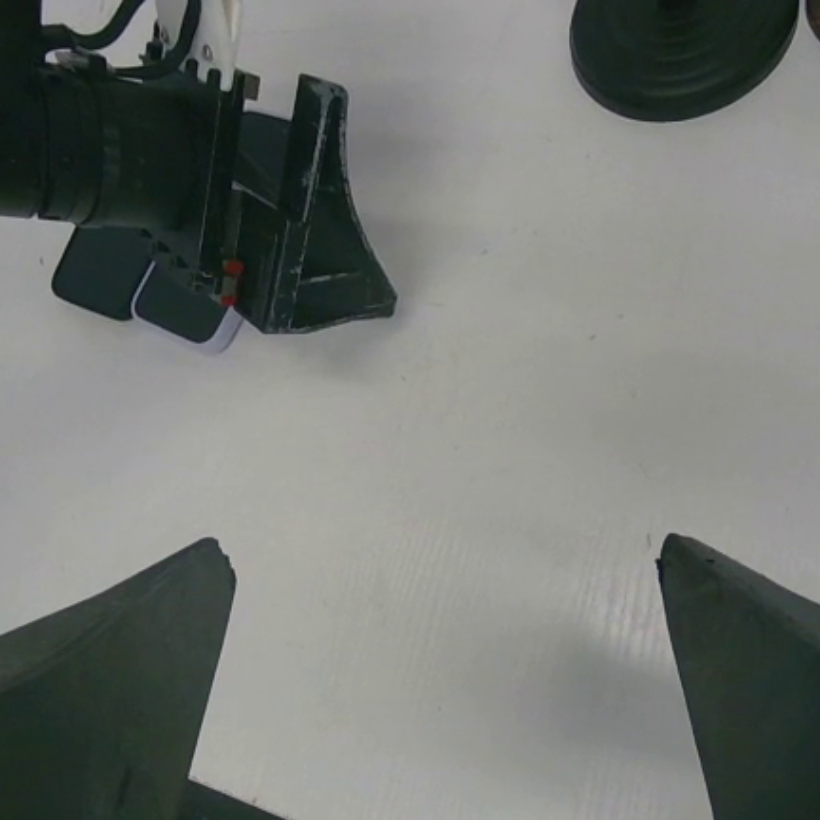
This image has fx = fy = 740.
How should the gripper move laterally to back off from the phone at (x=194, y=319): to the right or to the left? right
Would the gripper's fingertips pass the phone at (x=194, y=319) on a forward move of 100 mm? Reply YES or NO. NO
